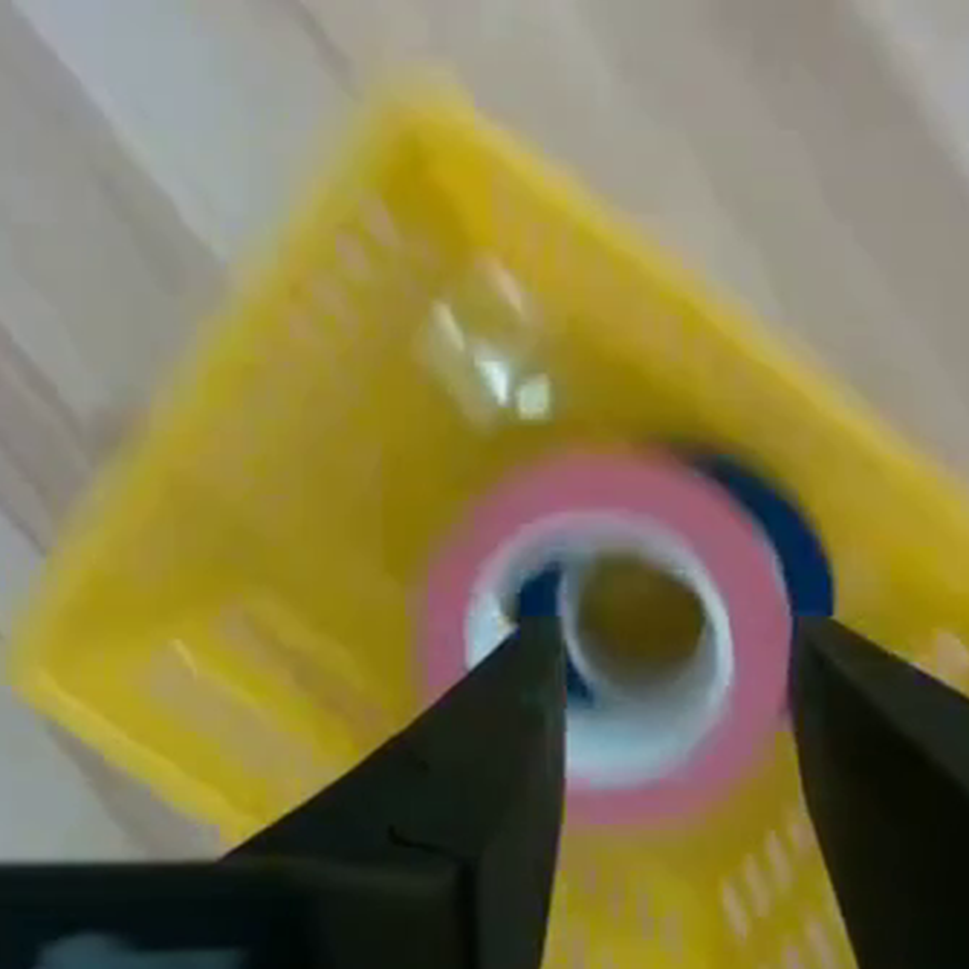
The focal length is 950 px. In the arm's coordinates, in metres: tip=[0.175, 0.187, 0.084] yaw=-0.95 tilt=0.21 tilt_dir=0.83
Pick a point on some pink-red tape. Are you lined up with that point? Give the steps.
Pink-red tape: pixel (608, 620)
Going straight down, the gripper lands at: (681, 560)
Error right in the picture ≈ -0.014 m
Error up in the picture ≈ -0.018 m
Picture right, in the arm's axes = (cos(yaw), sin(yaw)) = (cos(-0.95), sin(-0.95)) = (0.582, -0.813)
Picture up, in the arm's axes = (-sin(yaw), cos(yaw)) = (0.813, 0.582)
Move = error right × picture right + error up × picture up = -0.014 × (0.582, -0.813) + (-0.018) × (0.813, 0.582) = (-0.023, 0.001) m
Goal = tip + move = (0.175, 0.187) + (-0.023, 0.001) = (0.152, 0.188) m
Length of the move = √((-0.023)² + 0.001²) = 0.023 m
Lined up (within 0.02 m)? 0.023 ≥ 0.02, so no
